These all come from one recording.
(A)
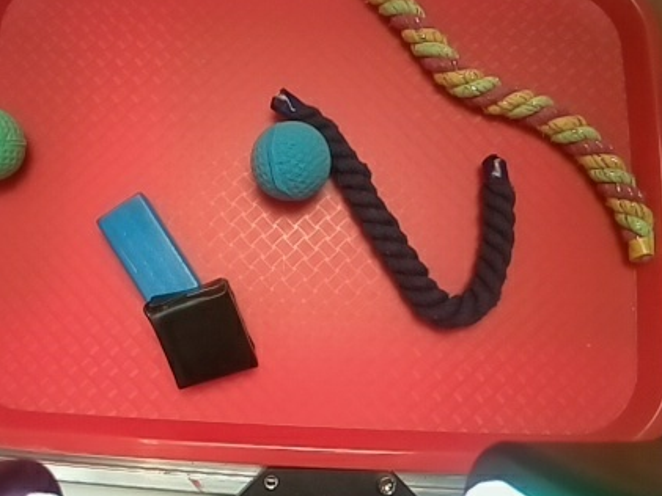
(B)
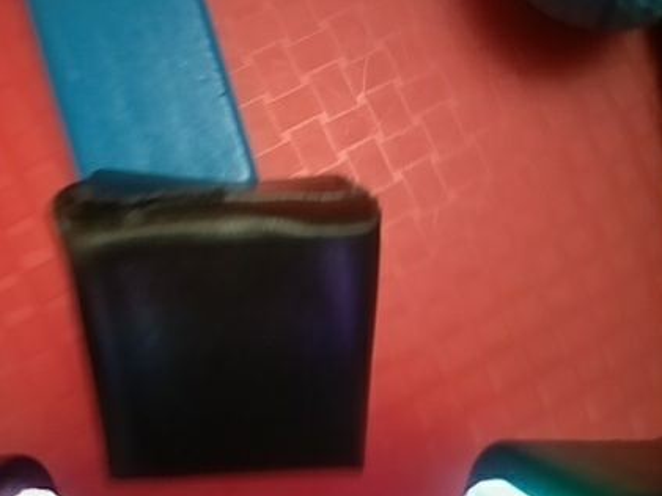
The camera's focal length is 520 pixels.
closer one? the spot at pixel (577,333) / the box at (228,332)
The box at (228,332)

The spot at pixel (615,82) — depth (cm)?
Around 12.1 centimetres

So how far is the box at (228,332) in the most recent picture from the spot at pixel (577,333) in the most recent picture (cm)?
Around 8.1 centimetres

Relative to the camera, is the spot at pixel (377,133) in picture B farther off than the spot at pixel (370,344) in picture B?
Yes

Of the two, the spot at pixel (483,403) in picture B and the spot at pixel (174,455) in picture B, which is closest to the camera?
The spot at pixel (174,455) in picture B

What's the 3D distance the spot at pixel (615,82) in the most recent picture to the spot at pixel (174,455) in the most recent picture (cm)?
Around 11.9 centimetres

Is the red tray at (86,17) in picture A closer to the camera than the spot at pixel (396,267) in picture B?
No

